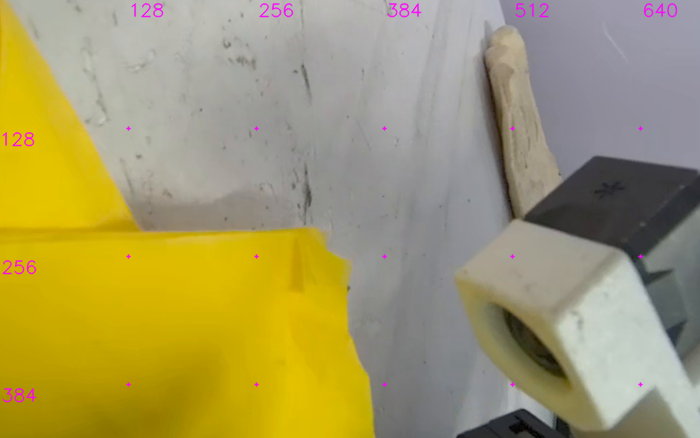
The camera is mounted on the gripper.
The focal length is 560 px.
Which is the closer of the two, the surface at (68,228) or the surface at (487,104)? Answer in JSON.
{"estimate": "surface at (68,228)"}

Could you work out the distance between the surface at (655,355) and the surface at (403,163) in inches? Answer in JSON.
{"estimate_in": 5.9}

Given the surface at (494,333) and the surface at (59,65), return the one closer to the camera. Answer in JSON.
{"estimate": "surface at (59,65)"}

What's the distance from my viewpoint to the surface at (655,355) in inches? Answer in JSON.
{"estimate_in": 4.2}

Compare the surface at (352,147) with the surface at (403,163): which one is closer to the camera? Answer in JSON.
{"estimate": "surface at (352,147)"}

